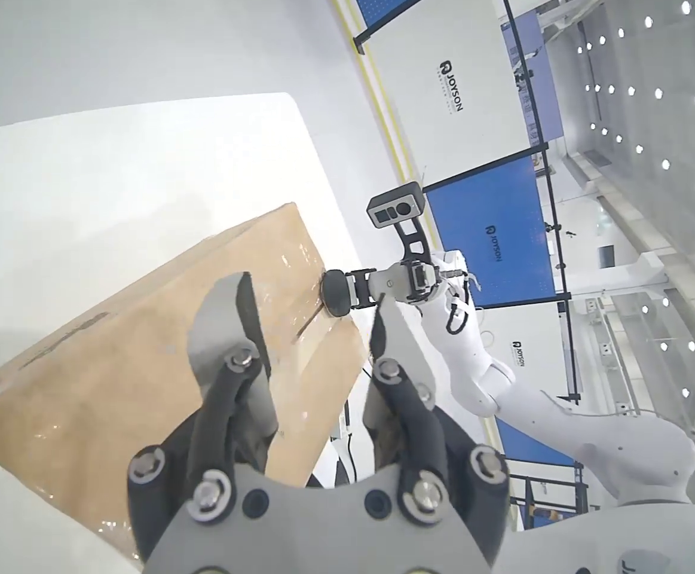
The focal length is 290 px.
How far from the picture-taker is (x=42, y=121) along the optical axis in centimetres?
25.0

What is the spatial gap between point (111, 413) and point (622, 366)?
18.454 feet

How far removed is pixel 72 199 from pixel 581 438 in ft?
2.622

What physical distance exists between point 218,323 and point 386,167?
2883mm

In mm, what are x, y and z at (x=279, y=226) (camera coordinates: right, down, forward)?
(-70, -62, 293)

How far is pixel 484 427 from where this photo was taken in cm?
372.2

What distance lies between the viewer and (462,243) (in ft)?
10.085

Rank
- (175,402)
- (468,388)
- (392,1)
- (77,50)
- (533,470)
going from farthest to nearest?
(533,470)
(392,1)
(77,50)
(468,388)
(175,402)

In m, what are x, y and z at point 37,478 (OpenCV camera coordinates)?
(-0.154, 0.095, 0.112)

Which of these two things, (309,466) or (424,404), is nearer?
(424,404)

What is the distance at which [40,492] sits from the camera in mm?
112

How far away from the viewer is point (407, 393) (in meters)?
0.086

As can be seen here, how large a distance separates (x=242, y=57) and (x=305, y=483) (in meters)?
1.839

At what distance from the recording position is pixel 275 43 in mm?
1645

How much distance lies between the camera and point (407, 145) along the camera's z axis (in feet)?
9.148

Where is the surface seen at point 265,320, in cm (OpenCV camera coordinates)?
(-7.6, 3.1, 25.9)

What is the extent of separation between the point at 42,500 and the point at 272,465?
21.7 centimetres

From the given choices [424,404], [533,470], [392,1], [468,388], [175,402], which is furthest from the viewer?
[533,470]

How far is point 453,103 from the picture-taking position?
2445mm

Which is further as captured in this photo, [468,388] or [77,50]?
[77,50]

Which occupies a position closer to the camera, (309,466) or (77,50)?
(309,466)

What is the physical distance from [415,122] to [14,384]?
3057mm

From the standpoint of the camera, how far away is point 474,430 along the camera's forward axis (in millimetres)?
3496
